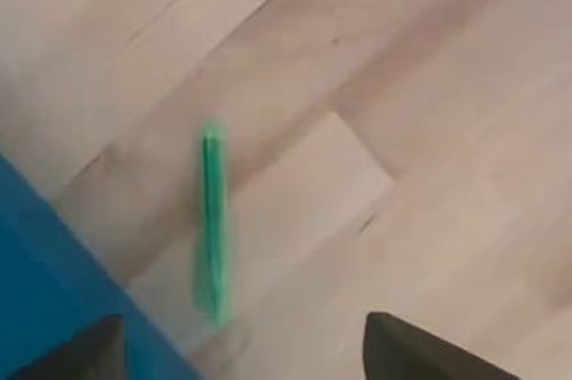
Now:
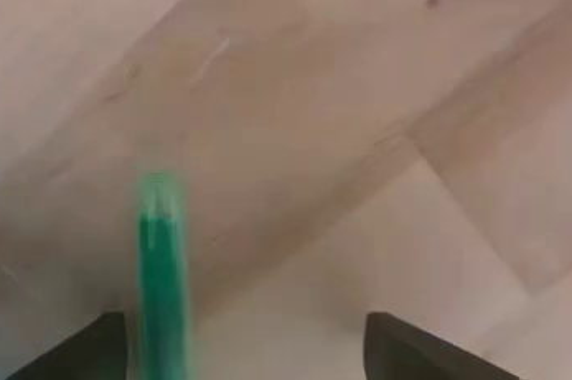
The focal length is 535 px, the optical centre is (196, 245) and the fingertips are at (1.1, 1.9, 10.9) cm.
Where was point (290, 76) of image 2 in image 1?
[271, 73]
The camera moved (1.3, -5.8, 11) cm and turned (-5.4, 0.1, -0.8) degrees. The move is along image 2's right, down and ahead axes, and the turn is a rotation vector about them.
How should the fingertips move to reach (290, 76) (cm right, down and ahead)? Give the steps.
Same point in image 1: (271, 73)
Lens distortion: small
Without the rotation = (271, 73) rotated by (5.4, -0.1, 0.8) degrees = (276, 17)
Parallax in y = 17 - 76 = -59 px
Pixels from centre = 17 - 245 = -228 px
Depth = (focal length * move down - pixels from centre * move ahead) / parallax = (535 * (-5.8) - (-228) * 11) / (-59) = (-3103 - (-2508)) / (-59) = -595 / (-59) = 10.1 cm
Right of the camera = (x - centre x) * depth / focal length = (290 - 196) * 10.1 / 535 = 1.8 cm
Down from the camera = (y - centre y) * depth / focal length = (76 - 245) * 10.1 / 535 = -3.2 cm
From the fingertips = (right, down, depth) - fingertips = (1.8, -3.2, 10.1) - (1.1, 1.9, 10.9) = (0.7, -5.1, -0.8) cm
Between the fingers? no
